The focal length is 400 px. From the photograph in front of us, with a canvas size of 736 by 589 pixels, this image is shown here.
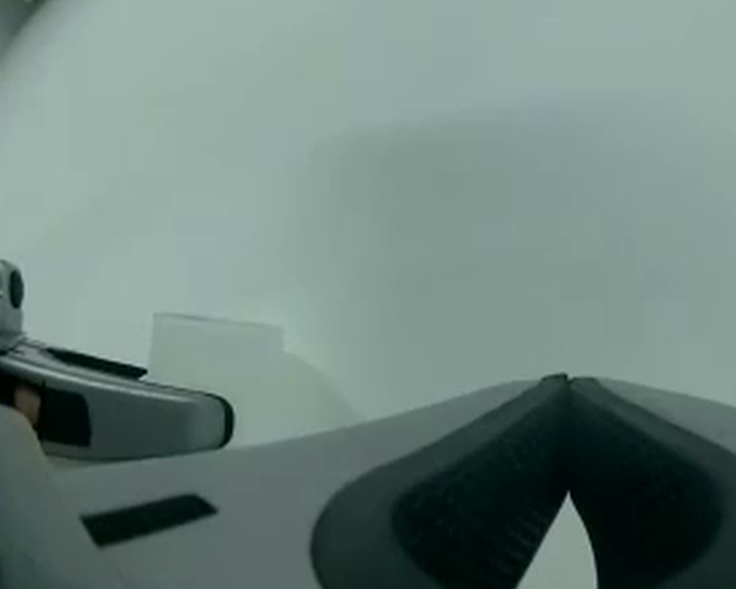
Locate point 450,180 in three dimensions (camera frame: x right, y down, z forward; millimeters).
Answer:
(57, -81, 287)

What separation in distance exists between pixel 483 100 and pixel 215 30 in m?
0.434

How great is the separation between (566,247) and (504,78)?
0.152 metres

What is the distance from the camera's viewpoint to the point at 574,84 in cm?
24.9

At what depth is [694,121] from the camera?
199mm

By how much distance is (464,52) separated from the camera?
12.01 inches

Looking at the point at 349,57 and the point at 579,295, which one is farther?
the point at 349,57

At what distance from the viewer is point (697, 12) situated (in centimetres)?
19.9

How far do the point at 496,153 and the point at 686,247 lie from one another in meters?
0.152

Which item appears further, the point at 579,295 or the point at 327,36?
the point at 327,36

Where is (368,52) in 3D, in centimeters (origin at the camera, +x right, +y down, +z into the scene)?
(-1.6, -22.5, 35.9)

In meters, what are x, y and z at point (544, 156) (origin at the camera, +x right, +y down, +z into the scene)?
(0.119, -0.094, 0.254)

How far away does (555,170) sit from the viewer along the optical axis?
0.249 meters

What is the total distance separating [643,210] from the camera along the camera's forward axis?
0.704 ft

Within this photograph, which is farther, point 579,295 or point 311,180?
point 311,180

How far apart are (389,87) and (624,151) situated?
214mm

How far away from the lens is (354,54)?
36.7cm

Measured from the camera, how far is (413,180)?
0.991ft

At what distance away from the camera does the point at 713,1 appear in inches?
7.50

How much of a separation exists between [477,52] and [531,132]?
0.331 feet
